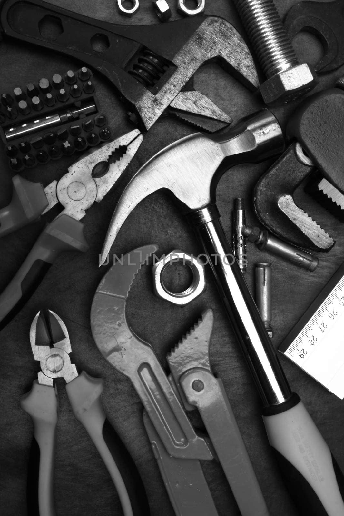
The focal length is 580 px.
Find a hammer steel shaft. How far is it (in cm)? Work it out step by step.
Pixel: (241, 308)
Opposite edges: (201, 210), (280, 402)
Span in pixels = sqrt((280 - 201)^2 + (402 - 210)^2) = 208 px
Actual span ≈ 12.4 cm
Depth = focal length * actual span / span in pixels = 580 * 12.4 / 208 = 34.6 cm
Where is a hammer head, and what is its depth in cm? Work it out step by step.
Pixel: (197, 166)
Opposite edges: (104, 242), (277, 122)
Span in pixels = sqrt((277 - 104)^2 + (242 - 122)^2) = 211 px
Actual span ≈ 12.5 cm
Depth = focal length * actual span / span in pixels = 580 * 12.5 / 211 = 34.4 cm
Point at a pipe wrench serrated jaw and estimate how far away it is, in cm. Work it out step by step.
Pixel: (284, 203)
Opposite edges: (276, 160), (302, 247)
Span in pixels = sqrt((302 - 276)^2 + (247 - 160)^2) = 91 px
Actual span ≈ 5.6 cm
Depth = focal length * actual span / span in pixels = 580 * 5.6 / 91 = 35.7 cm
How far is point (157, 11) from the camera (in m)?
0.354
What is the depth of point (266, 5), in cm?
34.8
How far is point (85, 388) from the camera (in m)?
0.330
